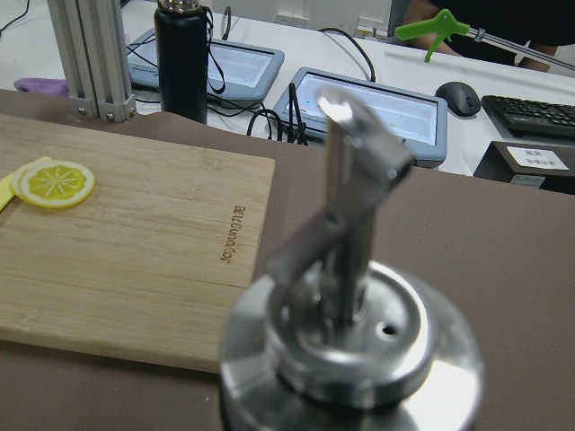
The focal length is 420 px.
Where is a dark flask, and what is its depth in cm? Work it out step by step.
Position in the image: (181, 21)
Edge pixels: (158, 62), (206, 61)
Apparent span = sqrt((206 - 158)^2 + (62 - 61)^2) = 48 px
True span ≈ 6.7 cm
Distance = focal length * true span / apparent span = 420 * 6.7 / 48 = 58.6 cm
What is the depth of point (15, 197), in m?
0.360
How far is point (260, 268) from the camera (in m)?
0.360
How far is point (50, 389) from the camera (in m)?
0.268
